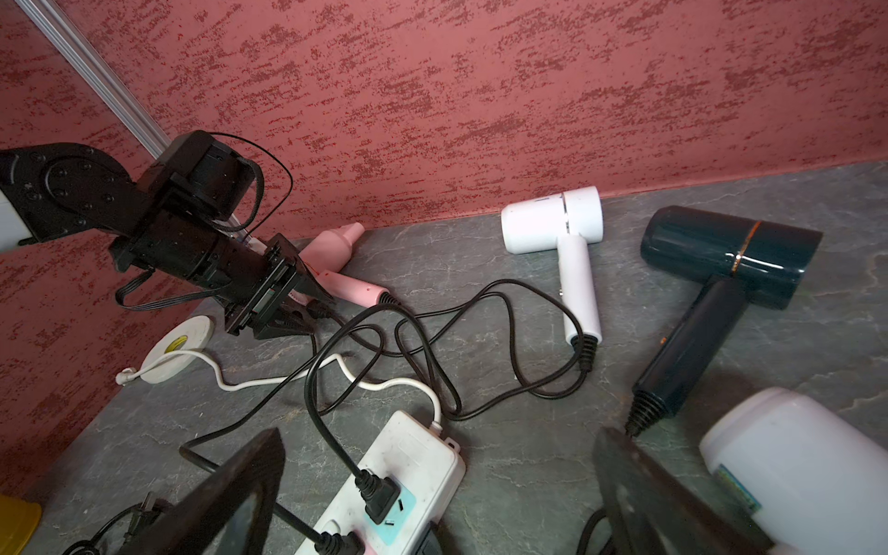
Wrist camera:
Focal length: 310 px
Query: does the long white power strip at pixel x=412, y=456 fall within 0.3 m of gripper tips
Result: yes
